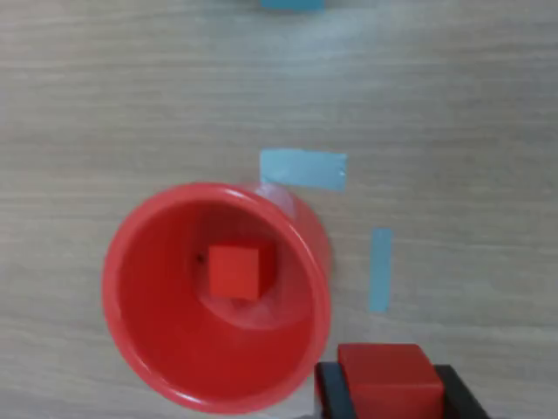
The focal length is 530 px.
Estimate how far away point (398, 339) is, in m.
0.275
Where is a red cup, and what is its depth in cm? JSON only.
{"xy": [215, 353], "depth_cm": 25.8}
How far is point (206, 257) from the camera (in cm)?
28.3
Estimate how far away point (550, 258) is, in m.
0.251
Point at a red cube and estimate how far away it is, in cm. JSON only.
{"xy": [241, 264], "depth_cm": 25.0}
